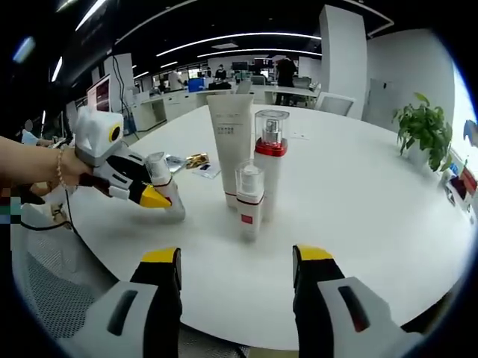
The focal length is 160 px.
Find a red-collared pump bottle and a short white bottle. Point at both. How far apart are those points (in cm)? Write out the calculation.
Red-collared pump bottle: pixel (271, 122), depth ≈ 17.2 cm
Short white bottle: pixel (249, 175), depth ≈ 16.3 cm
Offset across the image ≈ 6.7 cm
Depth offset = 17.2 − 16.3 = 0.9 cm
Distance = √(offset across the image² + depth offset²) = √(6.7² + 0.9²) = 6.8 cm
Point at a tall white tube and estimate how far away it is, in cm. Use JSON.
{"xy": [229, 110], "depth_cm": 18.5}
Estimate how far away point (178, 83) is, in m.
3.690
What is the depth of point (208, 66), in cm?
493.3
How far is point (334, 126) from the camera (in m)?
0.655
